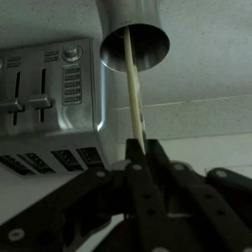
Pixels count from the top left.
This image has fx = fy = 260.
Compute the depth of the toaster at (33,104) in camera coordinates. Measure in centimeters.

From the viewpoint of this photo, the toaster at (33,104) is 38.5 cm away.

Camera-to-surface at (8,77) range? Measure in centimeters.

The surface at (8,77) has a depth from the camera of 42.6 cm.

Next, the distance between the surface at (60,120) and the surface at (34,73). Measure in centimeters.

Between the surface at (60,120) and the surface at (34,73), the distance is 10.4 cm.

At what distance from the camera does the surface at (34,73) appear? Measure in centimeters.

The camera's distance to the surface at (34,73) comes out to 42.5 cm.

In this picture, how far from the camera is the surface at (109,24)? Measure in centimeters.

The camera is separated from the surface at (109,24) by 27.5 cm.

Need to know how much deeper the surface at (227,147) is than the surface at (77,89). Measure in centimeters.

How much farther the surface at (227,147) is than the surface at (77,89) from the camera: 26.1 cm.

